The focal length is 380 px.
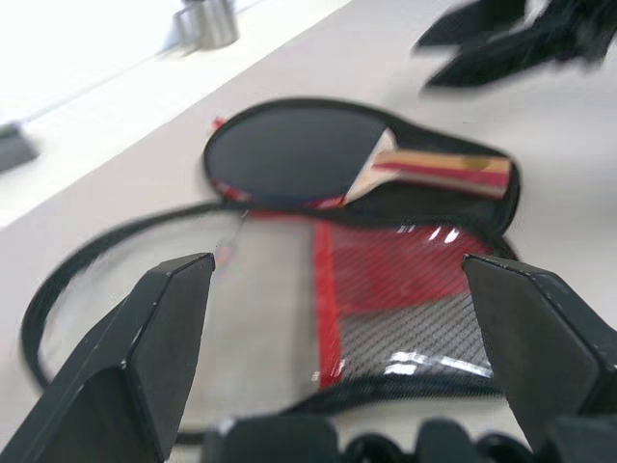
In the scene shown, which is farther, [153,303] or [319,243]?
[319,243]

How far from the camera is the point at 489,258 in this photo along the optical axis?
0.10m

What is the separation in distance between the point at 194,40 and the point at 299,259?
64.1 cm

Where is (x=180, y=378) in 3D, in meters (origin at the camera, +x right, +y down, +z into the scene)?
(-0.025, 0.030, 0.077)

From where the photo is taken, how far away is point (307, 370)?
0.21 m

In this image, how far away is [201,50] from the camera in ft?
2.38

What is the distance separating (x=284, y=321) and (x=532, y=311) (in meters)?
0.17

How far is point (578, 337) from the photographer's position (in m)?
0.06

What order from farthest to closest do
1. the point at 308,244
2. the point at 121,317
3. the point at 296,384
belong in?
the point at 308,244
the point at 296,384
the point at 121,317

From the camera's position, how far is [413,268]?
240 mm

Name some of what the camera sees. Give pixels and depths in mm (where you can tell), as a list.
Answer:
- lid (405, 298): 223 mm
- paddle (289, 153)

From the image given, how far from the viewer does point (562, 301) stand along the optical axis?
0.229 feet

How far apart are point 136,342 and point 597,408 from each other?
0.246 ft

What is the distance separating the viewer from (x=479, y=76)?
8.69 inches

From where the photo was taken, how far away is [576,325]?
65 mm

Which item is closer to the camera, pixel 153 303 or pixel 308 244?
pixel 153 303

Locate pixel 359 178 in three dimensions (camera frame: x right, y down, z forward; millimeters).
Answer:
(42, -40, 307)

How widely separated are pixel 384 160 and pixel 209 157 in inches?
6.77
